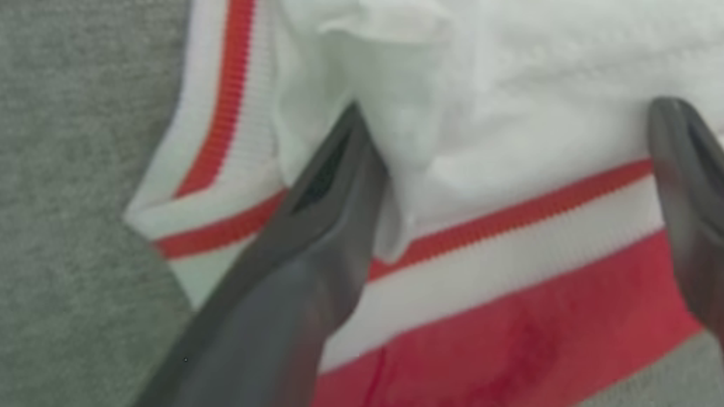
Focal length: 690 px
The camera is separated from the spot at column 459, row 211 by 0.104 meters.
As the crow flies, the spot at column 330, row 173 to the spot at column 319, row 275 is 0.017 meters.
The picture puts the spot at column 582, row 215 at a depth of 0.112 meters.
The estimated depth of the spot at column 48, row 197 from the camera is 0.097 meters.
